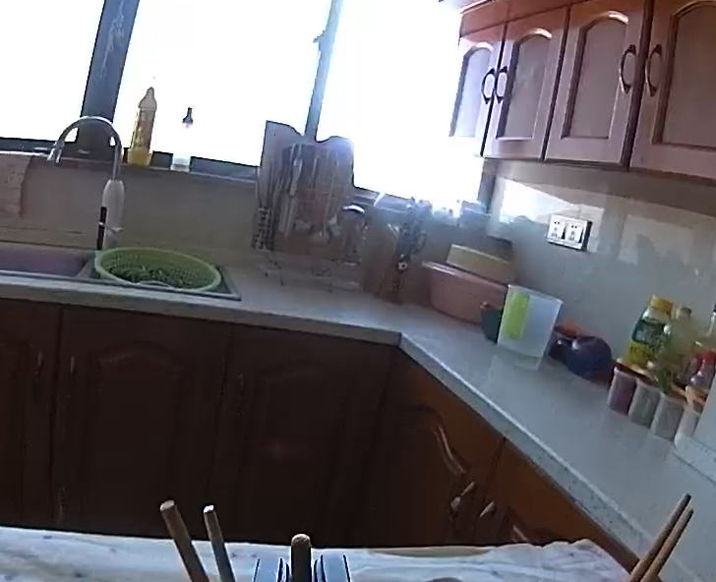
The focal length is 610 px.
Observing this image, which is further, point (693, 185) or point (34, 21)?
point (34, 21)

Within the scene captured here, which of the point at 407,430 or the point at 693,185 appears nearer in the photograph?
the point at 693,185

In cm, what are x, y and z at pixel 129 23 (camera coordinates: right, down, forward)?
(-66.3, -86.1, 166.0)

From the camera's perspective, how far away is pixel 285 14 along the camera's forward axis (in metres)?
1.818

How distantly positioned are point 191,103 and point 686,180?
4.560ft

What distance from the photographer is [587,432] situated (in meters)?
0.903

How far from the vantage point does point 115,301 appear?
112.0cm

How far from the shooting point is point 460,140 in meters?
1.770

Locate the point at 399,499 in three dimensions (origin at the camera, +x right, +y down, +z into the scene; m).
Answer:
(0.088, 0.414, 1.166)

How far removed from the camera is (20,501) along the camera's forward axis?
1.115 metres

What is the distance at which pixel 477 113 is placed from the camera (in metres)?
1.699

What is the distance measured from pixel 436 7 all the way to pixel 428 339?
3.730 ft

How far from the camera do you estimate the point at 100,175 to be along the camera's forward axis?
1.549 metres

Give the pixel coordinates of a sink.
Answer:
(68,261)

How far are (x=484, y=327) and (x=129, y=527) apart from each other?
966 mm

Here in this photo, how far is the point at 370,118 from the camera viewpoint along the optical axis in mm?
1955

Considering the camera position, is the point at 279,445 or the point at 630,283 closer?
the point at 279,445

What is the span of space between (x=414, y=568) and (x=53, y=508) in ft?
3.228
